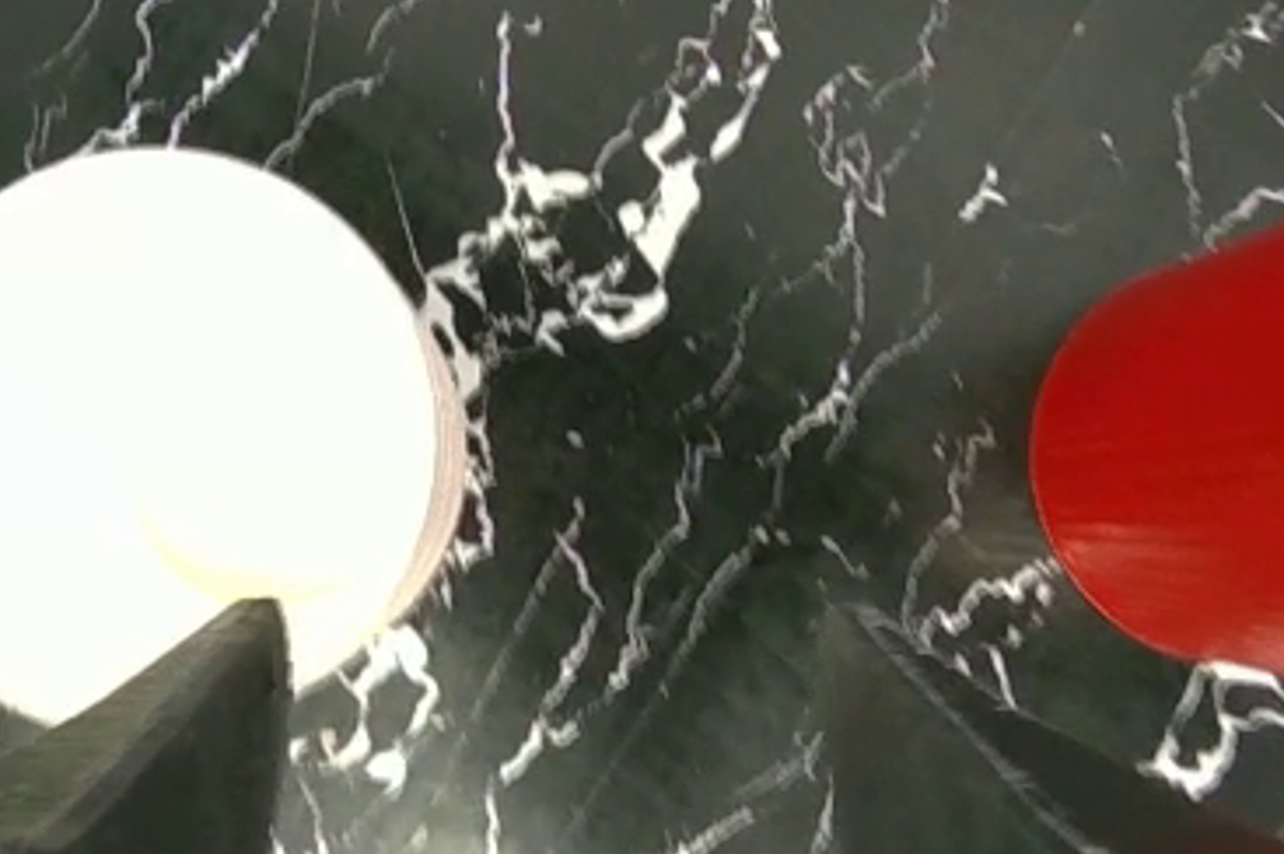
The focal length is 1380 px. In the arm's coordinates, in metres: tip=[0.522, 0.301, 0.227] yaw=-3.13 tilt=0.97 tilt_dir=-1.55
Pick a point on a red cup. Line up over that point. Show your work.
Red cup: pixel (1201, 453)
Spot straight below the gripper: (571, 604)
Offset right in the image ≈ 0.121 m
Offset up in the image ≈ 0.029 m
Image right, in the arm's axes = (cos(yaw), sin(yaw)) = (cos(-3.13), sin(-3.13)) = (-1.000, -0.012)
Image up, in the arm's axes = (-sin(yaw), cos(yaw)) = (0.012, -1.000)
Move = offset right × image right + offset up × image up = 0.121 × (-1.000, -0.012) + 0.029 × (0.012, -1.000) = (-0.121, -0.030) m
Goal = tip + move = (0.522, 0.301) + (-0.121, -0.030) = (0.401, 0.271) m
Distance to move = √((-0.121)² + (-0.030)²) = 0.125 m
Lined up to begin with (within 0.02 m)? 0.125 ≥ 0.02, so no
